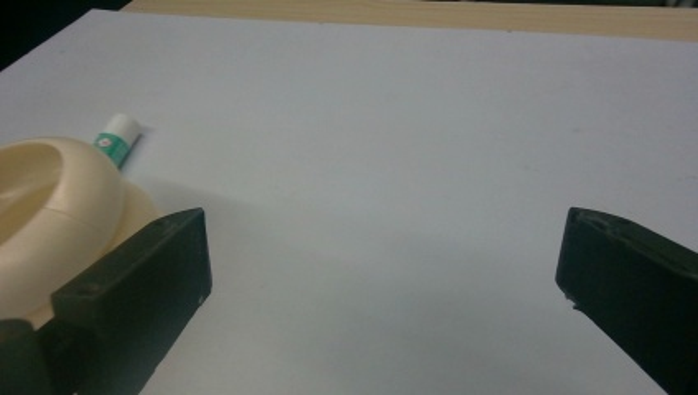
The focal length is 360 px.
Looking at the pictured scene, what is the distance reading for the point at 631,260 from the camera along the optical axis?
0.225ft

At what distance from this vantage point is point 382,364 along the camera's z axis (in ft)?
0.604

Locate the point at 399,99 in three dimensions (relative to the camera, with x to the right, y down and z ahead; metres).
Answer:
(0.043, -0.084, 0.307)

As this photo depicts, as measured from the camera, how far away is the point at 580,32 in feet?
1.144

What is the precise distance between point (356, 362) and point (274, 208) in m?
0.122

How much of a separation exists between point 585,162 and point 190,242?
0.817 ft

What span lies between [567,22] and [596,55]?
0.094m

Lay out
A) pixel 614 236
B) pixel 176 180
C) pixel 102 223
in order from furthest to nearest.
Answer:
pixel 176 180 > pixel 102 223 > pixel 614 236

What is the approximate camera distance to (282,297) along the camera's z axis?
21.7 cm

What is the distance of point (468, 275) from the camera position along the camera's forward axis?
0.204 meters

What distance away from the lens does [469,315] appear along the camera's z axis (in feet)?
0.626

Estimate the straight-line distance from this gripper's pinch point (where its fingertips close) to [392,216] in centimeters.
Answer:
12.6

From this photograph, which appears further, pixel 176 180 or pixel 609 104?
pixel 176 180

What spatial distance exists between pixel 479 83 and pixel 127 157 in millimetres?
320

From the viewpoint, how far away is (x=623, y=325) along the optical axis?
0.072 m

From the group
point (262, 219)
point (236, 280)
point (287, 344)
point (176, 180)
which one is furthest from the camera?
point (176, 180)

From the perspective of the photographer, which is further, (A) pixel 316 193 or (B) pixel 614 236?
(A) pixel 316 193

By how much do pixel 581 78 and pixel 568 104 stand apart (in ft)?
0.114

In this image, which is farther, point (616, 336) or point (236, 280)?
point (236, 280)

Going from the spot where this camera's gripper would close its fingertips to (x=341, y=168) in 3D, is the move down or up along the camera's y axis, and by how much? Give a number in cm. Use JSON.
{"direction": "up", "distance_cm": 2.8}

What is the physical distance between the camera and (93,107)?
1.288 feet

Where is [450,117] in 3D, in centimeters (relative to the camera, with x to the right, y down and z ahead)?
(8.0, -6.3, 28.2)

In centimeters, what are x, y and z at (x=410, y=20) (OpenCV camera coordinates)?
(7.3, -20.9, 42.1)

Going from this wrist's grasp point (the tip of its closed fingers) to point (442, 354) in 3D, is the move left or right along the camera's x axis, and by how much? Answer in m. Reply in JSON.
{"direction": "right", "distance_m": 0.039}

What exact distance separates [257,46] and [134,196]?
271mm

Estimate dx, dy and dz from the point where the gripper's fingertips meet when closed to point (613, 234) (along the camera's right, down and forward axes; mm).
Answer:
(45, 1, -40)

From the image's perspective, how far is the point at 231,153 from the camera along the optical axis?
306mm
